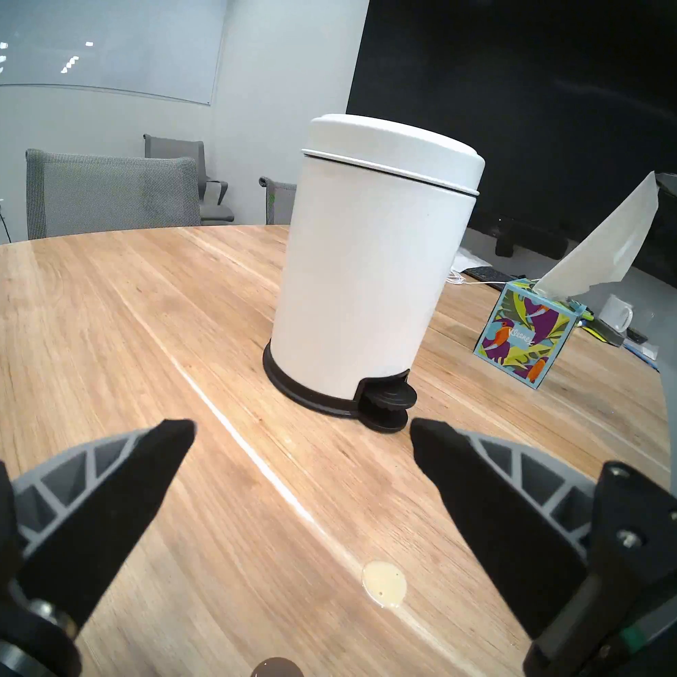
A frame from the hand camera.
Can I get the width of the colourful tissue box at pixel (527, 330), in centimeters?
~11.2 cm
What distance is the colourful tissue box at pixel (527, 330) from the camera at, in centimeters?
~46.8 cm
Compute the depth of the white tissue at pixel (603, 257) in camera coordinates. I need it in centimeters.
~35.0 cm
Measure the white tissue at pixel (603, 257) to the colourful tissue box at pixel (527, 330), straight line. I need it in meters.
~0.150 m
